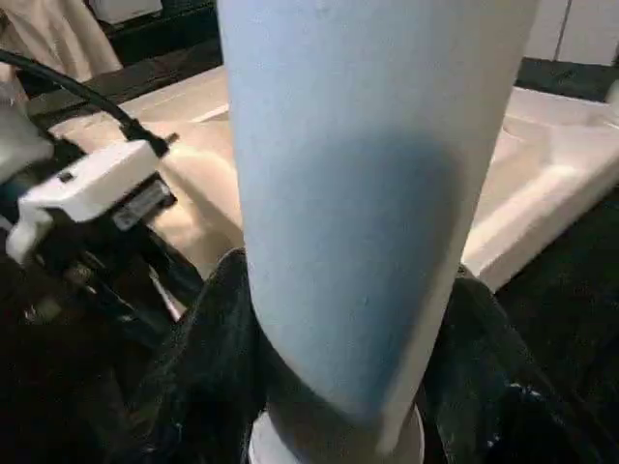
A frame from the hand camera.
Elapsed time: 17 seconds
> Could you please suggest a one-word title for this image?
Cylinder
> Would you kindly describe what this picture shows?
A close-up view shows a large, smooth, white cylindrical object between dark gripper fingers, with a white device and cable on the left and pale, blurry surfaces behind.
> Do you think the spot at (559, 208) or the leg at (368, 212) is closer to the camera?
The leg at (368, 212), it seems.
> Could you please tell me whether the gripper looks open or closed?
Open, around an object
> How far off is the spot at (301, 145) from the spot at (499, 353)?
Straight line: 5cm.
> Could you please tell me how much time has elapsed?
The elapsed time is 17 seconds.
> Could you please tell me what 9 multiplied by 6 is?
It is 54
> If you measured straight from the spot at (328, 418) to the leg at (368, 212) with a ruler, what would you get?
approx 5cm
